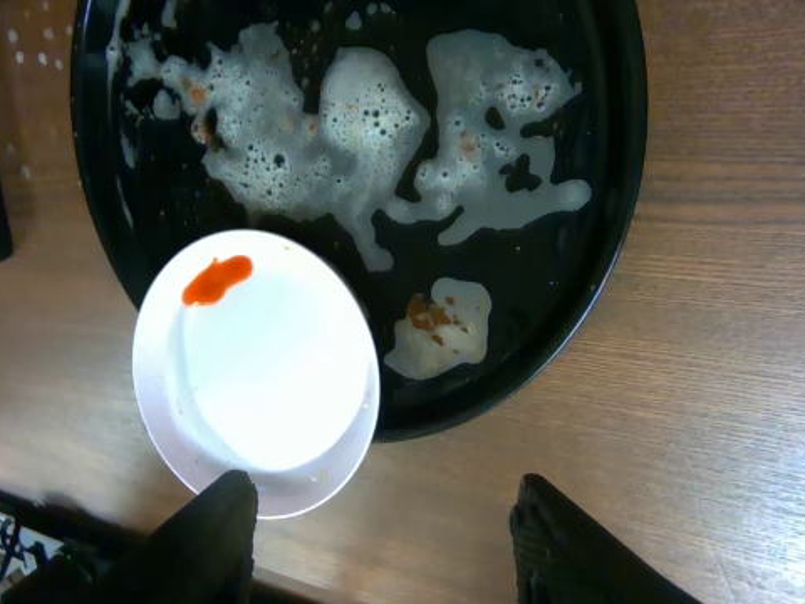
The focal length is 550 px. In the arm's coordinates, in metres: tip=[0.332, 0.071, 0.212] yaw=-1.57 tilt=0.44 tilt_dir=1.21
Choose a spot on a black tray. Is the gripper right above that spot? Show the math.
Black tray: at (544, 282)
Where the gripper would land: (549, 266)
Error right in the image ≈ -0.002 m
Error up in the image ≈ -0.009 m
Image right, in the arm's axes = (cos(yaw), sin(yaw)) = (cos(-1.57), sin(-1.57)) = (0.001, -1.000)
Image up, in the arm's axes = (-sin(yaw), cos(yaw)) = (1.000, 0.001)
Move = error right · image right + error up · image up = -0.002 · (0.001, -1.000) + (-0.009) · (1.000, 0.001) = (-0.009, 0.002) m
Goal = tip + move = (0.332, 0.071) + (-0.009, 0.002) = (0.323, 0.073) m
Length of the move = √((-0.009)² + 0.002²) = 0.009 m
Lined up (within 0.02 m)? 0.009 < 0.02, so yes
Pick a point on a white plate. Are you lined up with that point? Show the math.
White plate: at (254, 363)
Where the gripper would land: (549, 266)
Error right in the image ≈ -0.186 m
Error up in the image ≈ -0.083 m
Image right, in the arm's axes = (cos(yaw), sin(yaw)) = (cos(-1.57), sin(-1.57)) = (0.001, -1.000)
Image up, in the arm's axes = (-sin(yaw), cos(yaw)) = (1.000, 0.001)
Move = error right · image right + error up · image up = -0.186 · (0.001, -1.000) + (-0.083) · (1.000, 0.001) = (-0.083, 0.186) m
Goal = tip + move = (0.332, 0.071) + (-0.083, 0.186) = (0.249, 0.257) m
Length of the move = √((-0.083)² + 0.186²) = 0.204 m
Lined up (within 0.02 m)? 0.204 ≥ 0.02, so no
